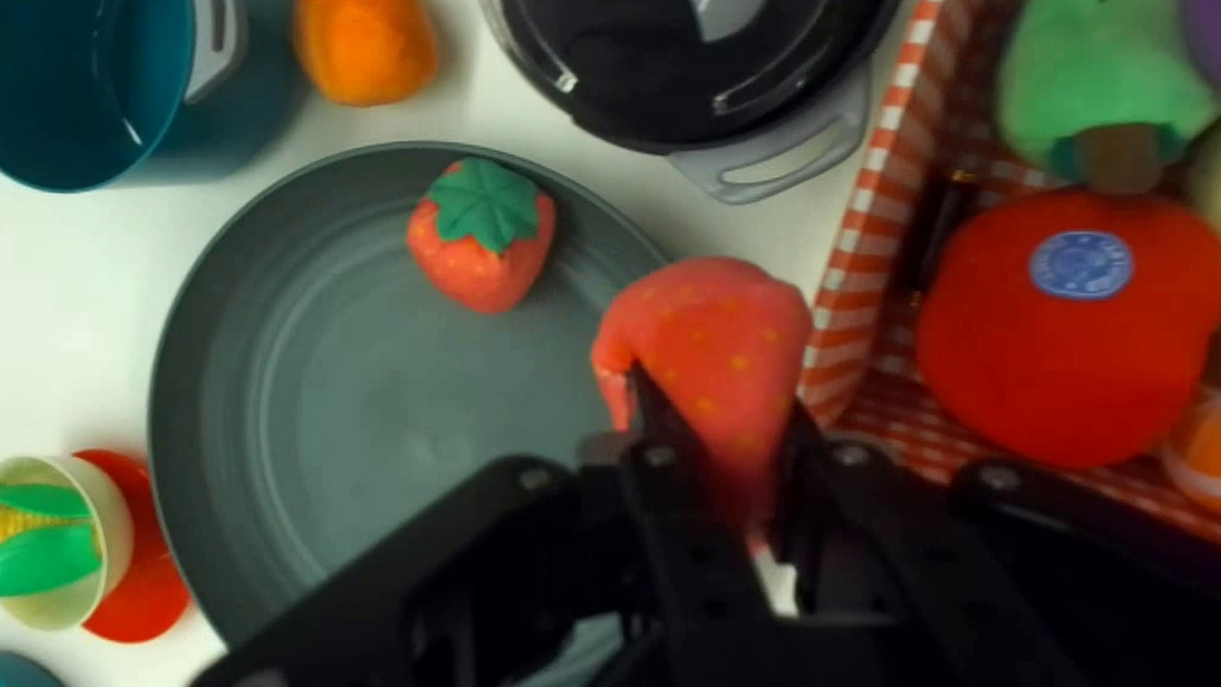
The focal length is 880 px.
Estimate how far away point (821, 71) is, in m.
0.242
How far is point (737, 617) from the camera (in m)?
0.087
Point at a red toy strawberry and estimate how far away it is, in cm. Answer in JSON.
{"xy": [715, 339], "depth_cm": 14.8}
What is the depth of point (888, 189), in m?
0.239
